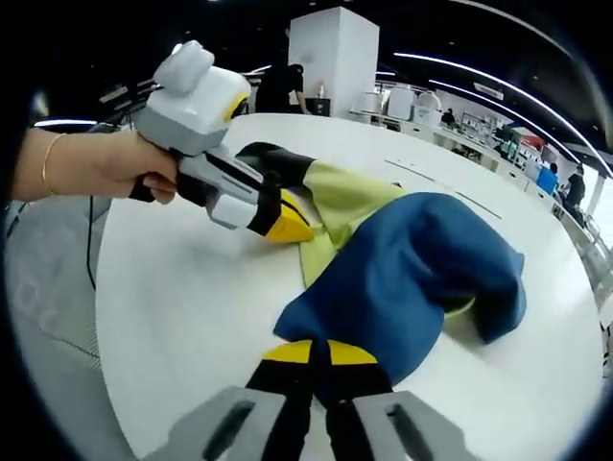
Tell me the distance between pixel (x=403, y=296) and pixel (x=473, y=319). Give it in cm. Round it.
9 cm.
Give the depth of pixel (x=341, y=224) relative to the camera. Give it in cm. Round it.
19 cm.
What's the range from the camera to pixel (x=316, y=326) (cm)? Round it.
12 cm.
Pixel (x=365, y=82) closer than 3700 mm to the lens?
Yes.
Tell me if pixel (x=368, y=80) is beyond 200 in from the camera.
No.
